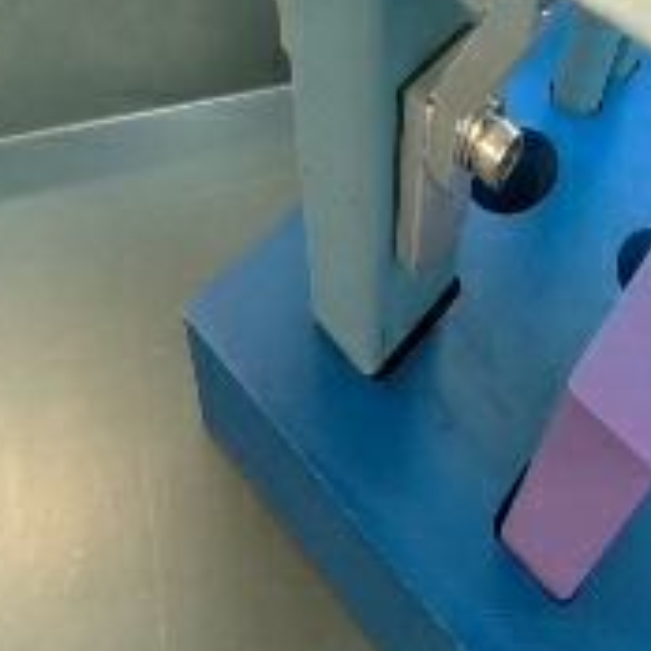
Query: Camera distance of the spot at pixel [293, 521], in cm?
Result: Roughly 18.8 centimeters.
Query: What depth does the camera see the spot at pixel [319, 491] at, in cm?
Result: Roughly 15.8 centimeters.
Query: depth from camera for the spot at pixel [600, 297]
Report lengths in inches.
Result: Roughly 7.3 inches.
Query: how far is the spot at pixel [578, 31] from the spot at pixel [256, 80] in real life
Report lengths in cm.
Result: Roughly 16.8 centimeters.
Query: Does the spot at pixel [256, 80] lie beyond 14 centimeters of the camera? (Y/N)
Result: Y.
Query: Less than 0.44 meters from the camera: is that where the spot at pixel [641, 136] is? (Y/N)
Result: Y.
